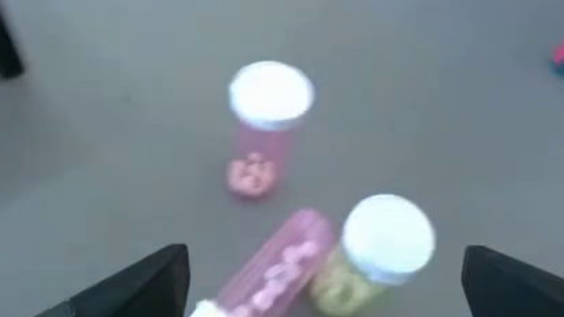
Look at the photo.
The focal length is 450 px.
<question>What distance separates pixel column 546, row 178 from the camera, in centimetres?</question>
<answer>It's roughly 24 centimetres from the lens.</answer>
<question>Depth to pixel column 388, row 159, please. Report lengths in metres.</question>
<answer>0.22 metres from the camera.</answer>
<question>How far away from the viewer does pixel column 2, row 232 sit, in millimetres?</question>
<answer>I'd say 169 millimetres.</answer>
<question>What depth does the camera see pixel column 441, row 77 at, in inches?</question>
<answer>Close to 10 inches.</answer>
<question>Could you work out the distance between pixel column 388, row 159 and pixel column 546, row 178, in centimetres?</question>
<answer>About 9 centimetres, straight-line.</answer>
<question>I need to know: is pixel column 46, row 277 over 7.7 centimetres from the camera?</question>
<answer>yes</answer>
